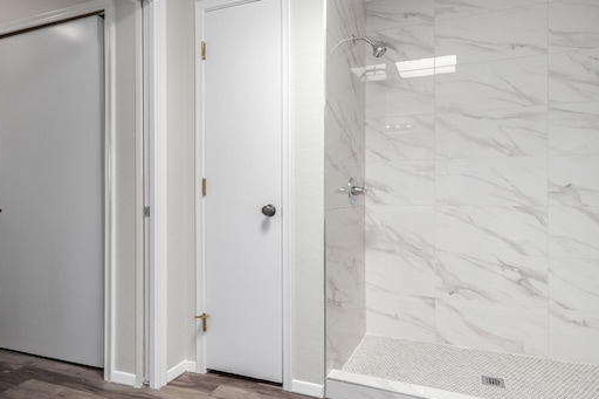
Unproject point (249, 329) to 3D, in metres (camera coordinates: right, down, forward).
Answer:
(-0.27, 0.71, 2.06)

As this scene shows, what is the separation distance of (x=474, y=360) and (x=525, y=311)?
17.9 inches

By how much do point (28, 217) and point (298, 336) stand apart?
1.90 meters

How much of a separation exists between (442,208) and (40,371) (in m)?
2.66

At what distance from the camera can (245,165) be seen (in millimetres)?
2051

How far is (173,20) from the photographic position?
6.94ft

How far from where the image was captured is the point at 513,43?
2.28 metres

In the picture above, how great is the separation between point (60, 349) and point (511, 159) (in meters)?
3.03

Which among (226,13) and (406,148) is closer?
(226,13)

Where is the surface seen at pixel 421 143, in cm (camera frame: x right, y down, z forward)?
(83, -38, 251)

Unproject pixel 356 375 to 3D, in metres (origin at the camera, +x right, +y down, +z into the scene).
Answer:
(0.30, 0.92, 1.97)

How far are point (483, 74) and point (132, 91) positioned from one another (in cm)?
212

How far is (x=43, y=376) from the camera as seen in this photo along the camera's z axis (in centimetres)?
219

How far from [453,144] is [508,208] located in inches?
20.8

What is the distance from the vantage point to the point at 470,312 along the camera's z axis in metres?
2.41

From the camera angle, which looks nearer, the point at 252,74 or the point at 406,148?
the point at 252,74

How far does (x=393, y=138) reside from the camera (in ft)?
8.44

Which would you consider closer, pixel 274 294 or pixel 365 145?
pixel 274 294

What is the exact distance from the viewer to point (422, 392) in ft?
5.83

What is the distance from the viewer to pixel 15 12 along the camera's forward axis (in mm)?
2412

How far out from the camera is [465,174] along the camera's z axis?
2408 mm
